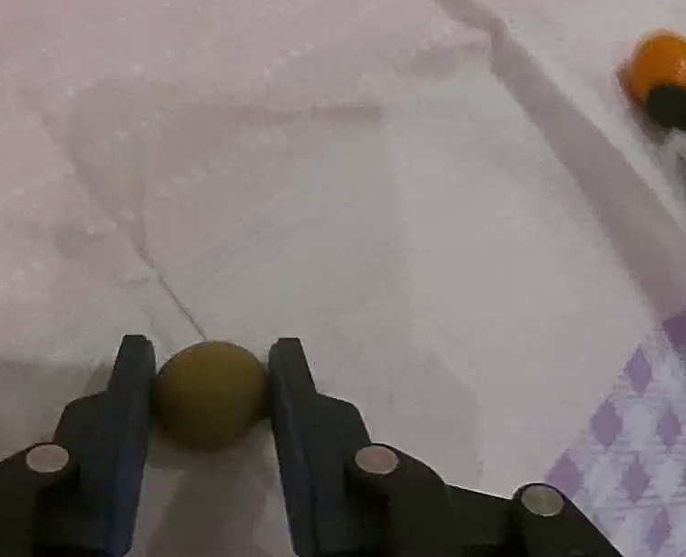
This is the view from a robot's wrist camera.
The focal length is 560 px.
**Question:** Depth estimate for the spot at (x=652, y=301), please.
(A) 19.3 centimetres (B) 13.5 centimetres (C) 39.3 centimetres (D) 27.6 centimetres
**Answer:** A

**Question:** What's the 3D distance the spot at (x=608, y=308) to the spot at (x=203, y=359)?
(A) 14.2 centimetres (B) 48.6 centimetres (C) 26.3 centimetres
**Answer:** A

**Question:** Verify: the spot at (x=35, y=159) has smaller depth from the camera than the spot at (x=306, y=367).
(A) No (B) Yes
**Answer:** A

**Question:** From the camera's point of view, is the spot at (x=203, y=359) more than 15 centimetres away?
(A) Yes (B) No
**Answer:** B

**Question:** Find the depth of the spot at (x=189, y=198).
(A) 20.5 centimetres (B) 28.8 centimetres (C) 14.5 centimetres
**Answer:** C

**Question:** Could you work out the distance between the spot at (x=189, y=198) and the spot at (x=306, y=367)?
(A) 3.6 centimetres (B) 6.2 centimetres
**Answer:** B

